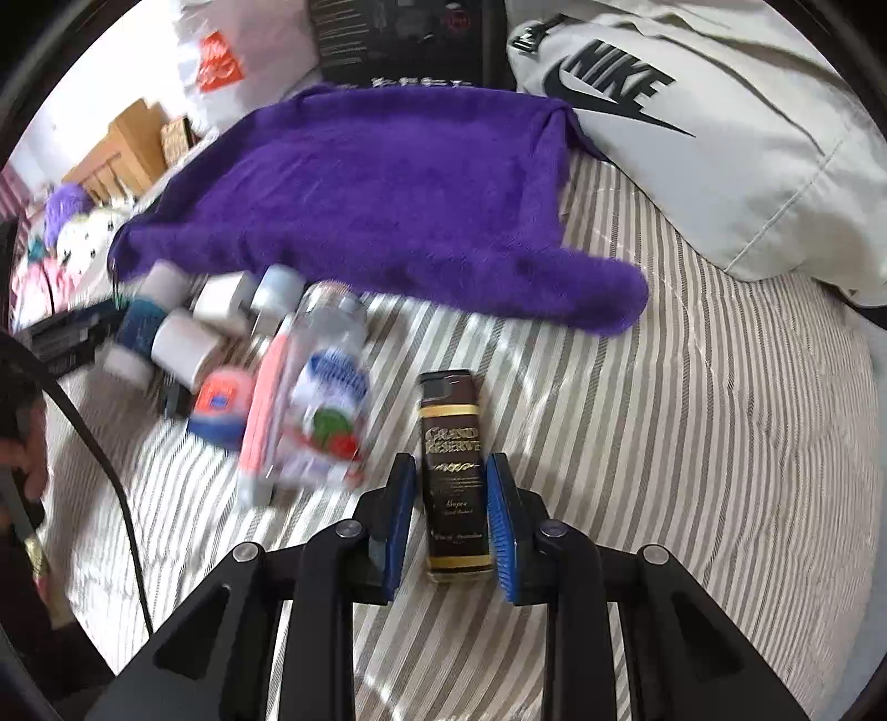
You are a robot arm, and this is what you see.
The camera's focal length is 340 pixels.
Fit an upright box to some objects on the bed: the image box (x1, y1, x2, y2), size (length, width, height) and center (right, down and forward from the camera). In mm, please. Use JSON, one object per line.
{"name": "clear plastic bottle", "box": [268, 282, 369, 486], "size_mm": [80, 31, 29], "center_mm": [-43, 9, 128]}

